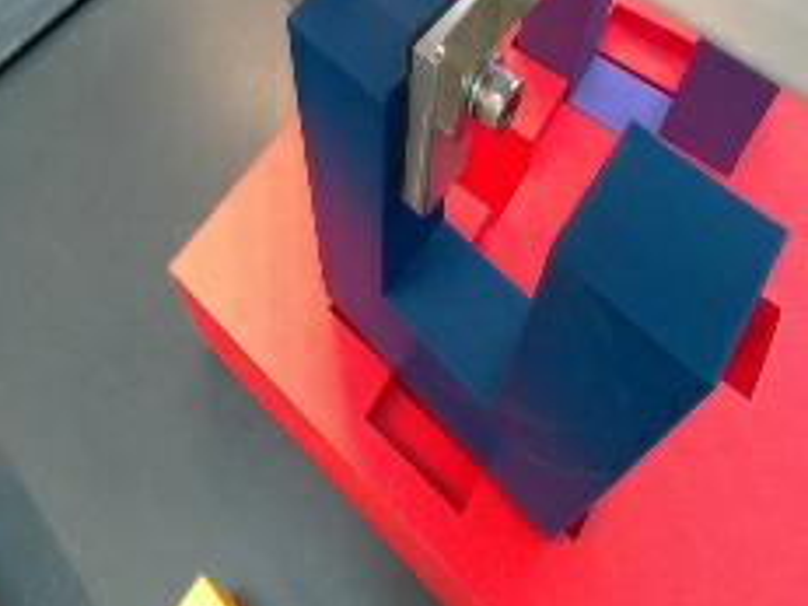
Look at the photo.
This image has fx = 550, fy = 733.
[request] Compare the depth of the red board at <690, 569> and the blue block at <652, 285>; which is closer to the camera?
[reply] The blue block is closest.
[request] distance the blue block at <652, 285> and the red board at <690, 569>
[reply] That's roughly 107 mm.
[request] What size is the blue block at <652, 285> along its longest edge?
[reply] It comes to about 96 mm.
